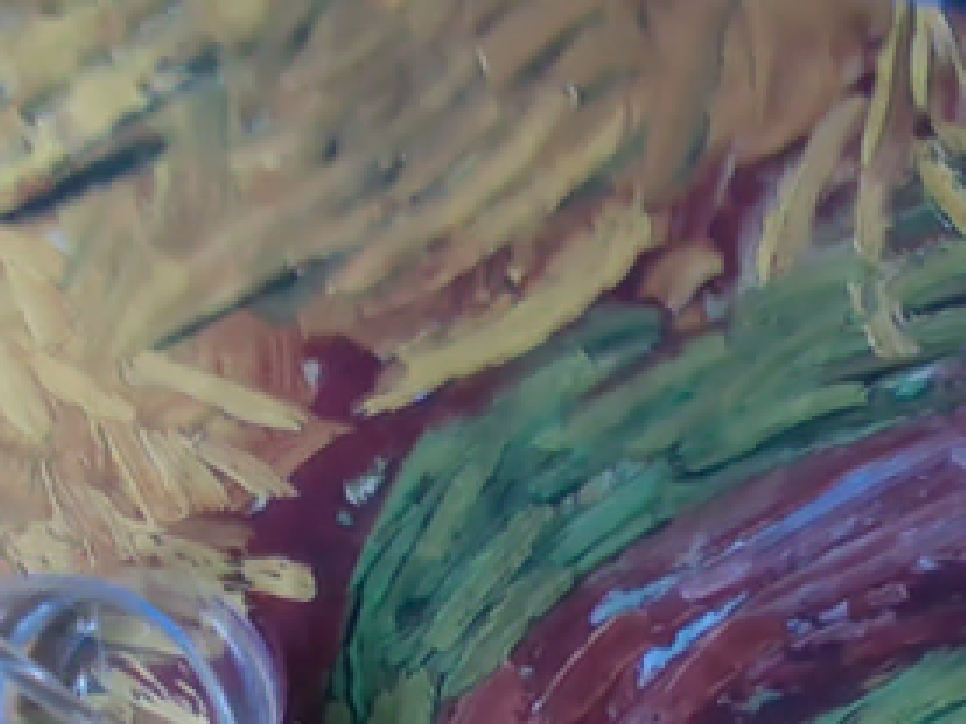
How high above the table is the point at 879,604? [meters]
approx. 0.000 m
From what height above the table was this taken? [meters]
approx. 0.491 m
